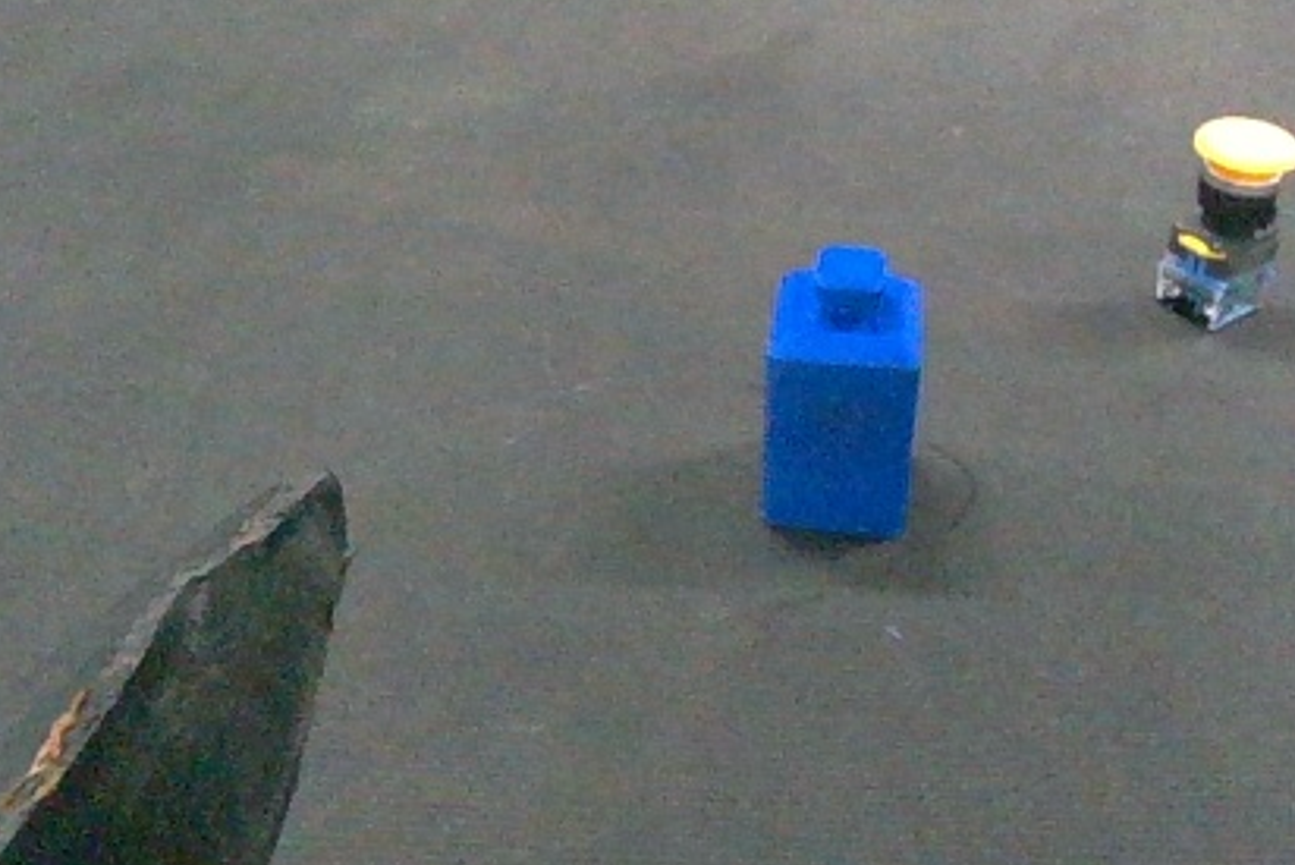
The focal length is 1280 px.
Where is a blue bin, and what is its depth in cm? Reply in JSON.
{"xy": [843, 363], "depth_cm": 37.2}
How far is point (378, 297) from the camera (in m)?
0.527
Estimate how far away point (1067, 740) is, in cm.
34.6
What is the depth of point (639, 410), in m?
0.463
